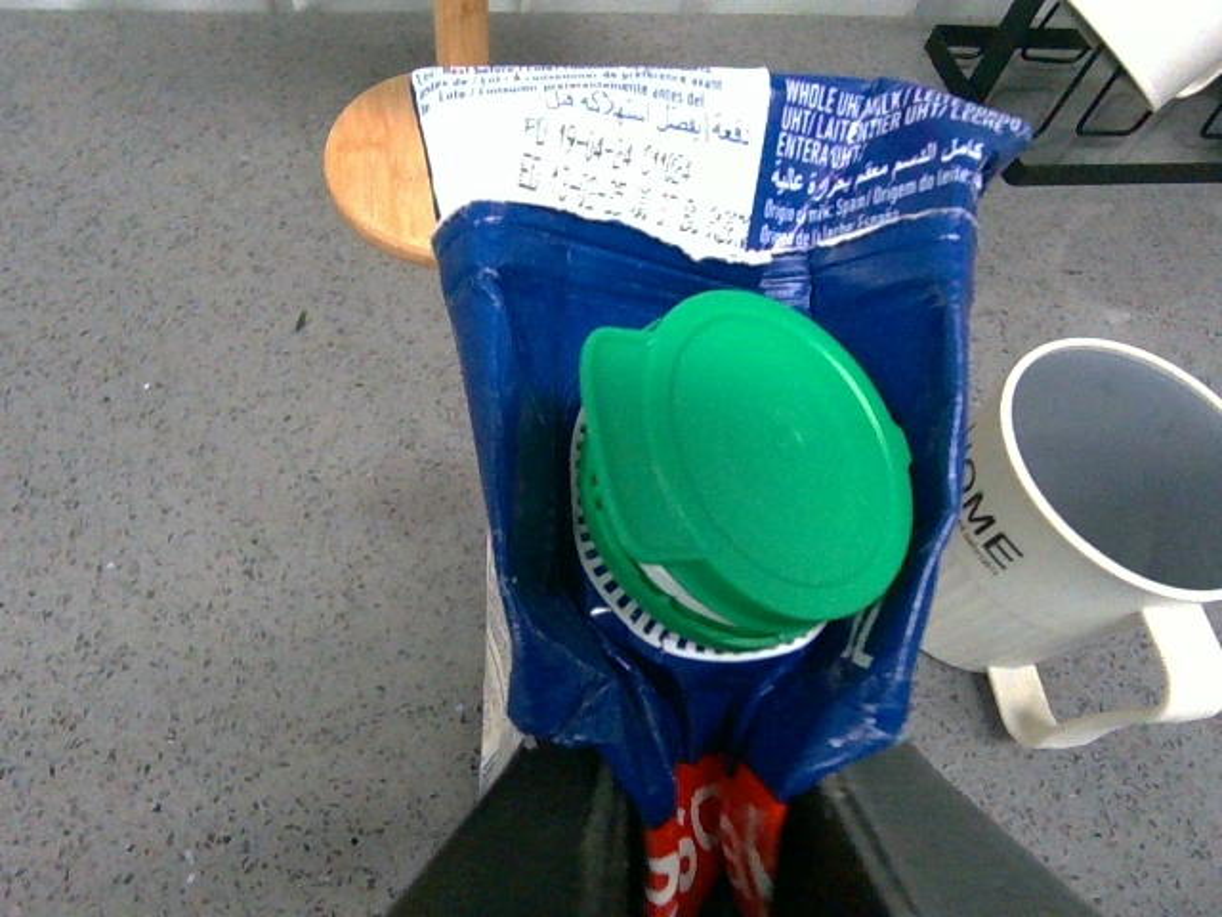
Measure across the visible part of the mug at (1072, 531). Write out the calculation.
True size ≈ 12.6 cm
Opposite edges: (1072, 339), (1072, 746)
Apparent size = 746 - 339 = 407 px
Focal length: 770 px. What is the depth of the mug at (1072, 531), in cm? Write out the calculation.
Distance = focal length × true size / apparent size = 770 × 12.6 / 407 = 23.8 cm
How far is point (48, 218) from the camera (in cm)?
32.6
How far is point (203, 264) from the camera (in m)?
0.324
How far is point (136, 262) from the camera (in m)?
0.320
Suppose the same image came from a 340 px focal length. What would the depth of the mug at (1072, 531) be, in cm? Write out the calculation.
Distance = focal length × true size / apparent size = 340 × 12.6 / 407 = 10.5 cm
